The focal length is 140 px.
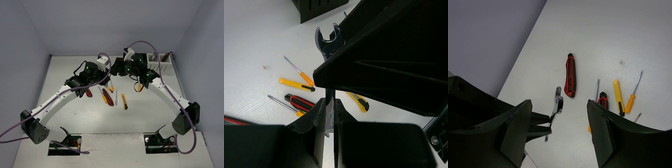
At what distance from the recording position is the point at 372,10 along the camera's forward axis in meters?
0.121

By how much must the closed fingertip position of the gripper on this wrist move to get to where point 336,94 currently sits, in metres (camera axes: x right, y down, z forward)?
(0.011, 0.008, 0.257)

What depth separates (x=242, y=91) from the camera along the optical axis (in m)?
0.359

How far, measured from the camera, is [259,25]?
1.309 ft

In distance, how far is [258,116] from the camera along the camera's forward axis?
0.355m

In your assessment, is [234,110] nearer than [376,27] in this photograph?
No

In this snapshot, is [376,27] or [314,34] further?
[314,34]

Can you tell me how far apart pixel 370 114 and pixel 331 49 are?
1.104ft

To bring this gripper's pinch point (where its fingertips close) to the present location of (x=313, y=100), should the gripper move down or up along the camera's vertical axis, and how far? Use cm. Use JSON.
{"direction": "down", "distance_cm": 2.5}

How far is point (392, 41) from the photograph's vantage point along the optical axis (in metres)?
0.066

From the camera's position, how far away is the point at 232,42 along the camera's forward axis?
37.6 centimetres

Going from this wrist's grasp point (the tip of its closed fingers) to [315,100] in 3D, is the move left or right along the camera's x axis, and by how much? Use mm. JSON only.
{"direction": "left", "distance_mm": 49}

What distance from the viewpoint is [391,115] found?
1.407 ft

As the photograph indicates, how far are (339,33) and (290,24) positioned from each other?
14.11 inches

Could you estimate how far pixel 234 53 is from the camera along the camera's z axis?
372 millimetres

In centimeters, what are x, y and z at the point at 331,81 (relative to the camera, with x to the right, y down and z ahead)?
(-0.2, -0.3, 9.2)

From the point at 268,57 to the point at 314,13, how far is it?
0.633 feet

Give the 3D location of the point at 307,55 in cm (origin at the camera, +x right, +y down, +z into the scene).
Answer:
(-8.2, -9.2, 41.0)

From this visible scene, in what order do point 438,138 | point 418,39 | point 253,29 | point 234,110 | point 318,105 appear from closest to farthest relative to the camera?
point 418,39 → point 318,105 → point 234,110 → point 253,29 → point 438,138

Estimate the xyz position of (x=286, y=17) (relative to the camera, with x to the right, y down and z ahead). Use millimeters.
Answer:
(-150, -214, 420)

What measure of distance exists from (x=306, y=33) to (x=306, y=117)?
1.267ft

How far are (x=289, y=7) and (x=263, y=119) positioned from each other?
346 mm

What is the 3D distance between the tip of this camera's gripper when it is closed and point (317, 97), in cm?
24.9

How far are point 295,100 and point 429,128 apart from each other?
0.432m

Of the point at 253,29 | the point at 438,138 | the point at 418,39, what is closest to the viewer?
the point at 418,39

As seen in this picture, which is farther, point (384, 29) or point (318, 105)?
point (318, 105)

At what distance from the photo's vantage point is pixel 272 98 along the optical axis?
1.209 feet
